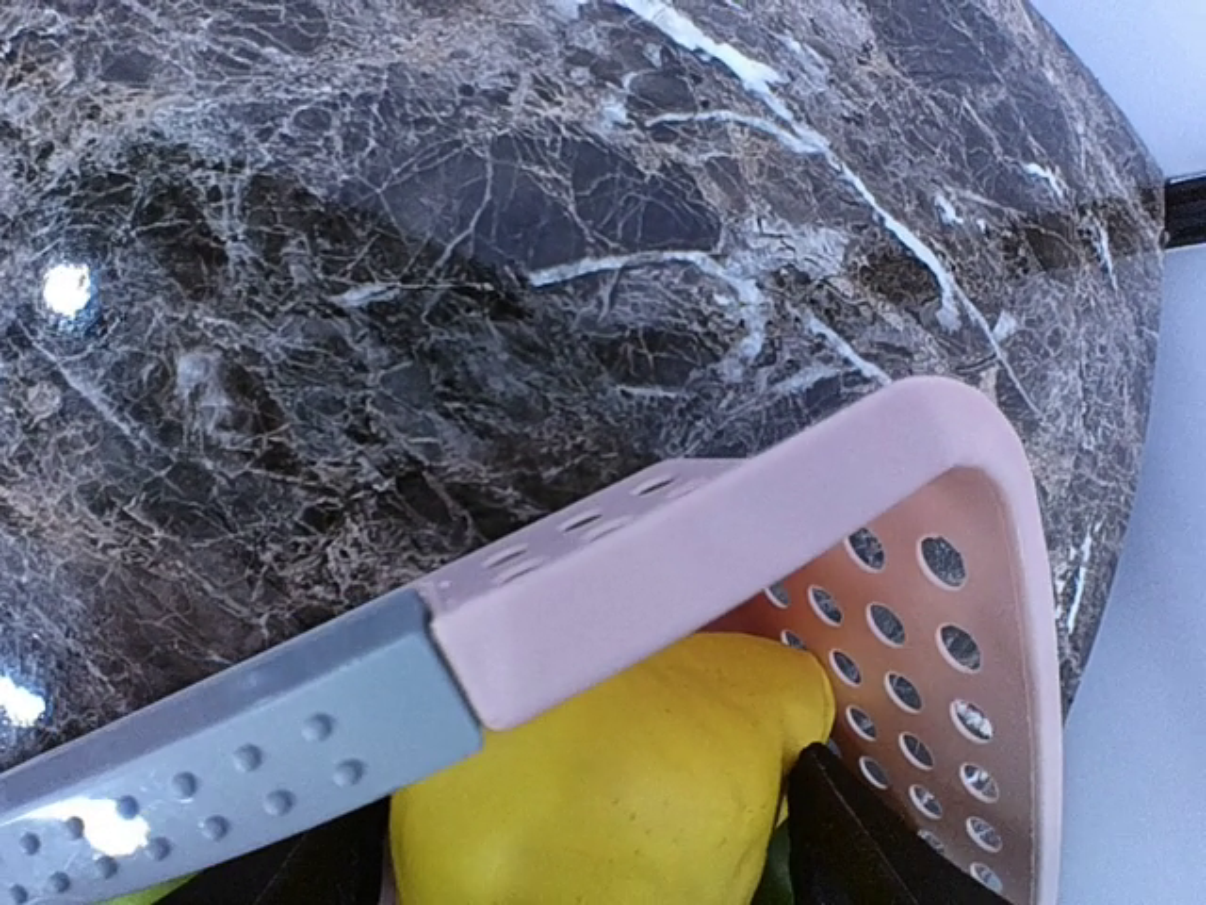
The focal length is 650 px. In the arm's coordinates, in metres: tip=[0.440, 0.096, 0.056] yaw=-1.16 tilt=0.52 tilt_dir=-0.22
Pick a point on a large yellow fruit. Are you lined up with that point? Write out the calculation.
Large yellow fruit: at (634, 796)
Spot straight below the gripper: (587, 781)
Error right in the image ≈ -0.002 m
Error up in the image ≈ 0.011 m, after correcting for the viewing angle (in raw pixels, the point is below the landing spot)
Image right, in the arm's axes = (cos(yaw), sin(yaw)) = (cos(-1.16), sin(-1.16)) = (0.399, -0.917)
Image up, in the arm's axes = (-sin(yaw), cos(yaw)) = (0.917, 0.399)
Move = error right × image right + error up × image up = -0.002 × (0.399, -0.917) + 0.011 × (0.917, 0.399) = (0.009, 0.006) m
Target = tip + move = (0.440, 0.096) + (0.009, 0.006) = (0.449, 0.102) m
Distance to move = √(0.009² + 0.006²) = 0.011 m
Lined up (within 0.02 m)? 0.011 < 0.02, so yes
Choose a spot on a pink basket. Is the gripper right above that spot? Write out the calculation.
Pink basket: at (880, 481)
Spot straight below the gripper: (587, 781)
Error right in the image ≈ 0.015 m
Error up in the image ≈ 0.050 m
Image right, in the arm's axes = (cos(yaw), sin(yaw)) = (cos(-1.16), sin(-1.16)) = (0.399, -0.917)
Image up, in the arm's axes = (-sin(yaw), cos(yaw)) = (0.917, 0.399)
Move = error right × image right + error up × image up = 0.015 × (0.399, -0.917) + 0.050 × (0.917, 0.399) = (0.052, 0.006) m
Target = tip + move = (0.440, 0.096) + (0.052, 0.006) = (0.492, 0.102) m
Distance to move = √(0.052² + 0.006²) = 0.052 m
Lined up (within 0.02 m)? 0.052 ≥ 0.02, so no
